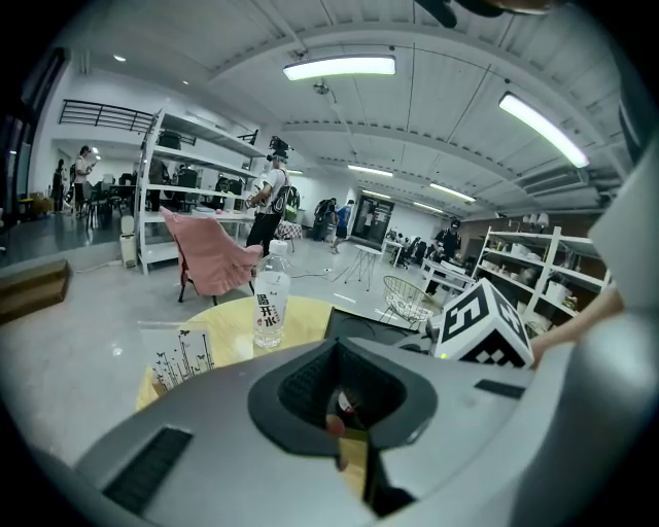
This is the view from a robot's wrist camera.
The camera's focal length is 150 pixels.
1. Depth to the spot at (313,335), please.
37.2 cm
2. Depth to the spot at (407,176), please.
375.6 cm
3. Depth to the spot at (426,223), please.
430.3 cm
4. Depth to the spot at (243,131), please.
534.5 cm
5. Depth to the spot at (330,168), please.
461.2 cm
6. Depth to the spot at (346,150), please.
355.2 cm
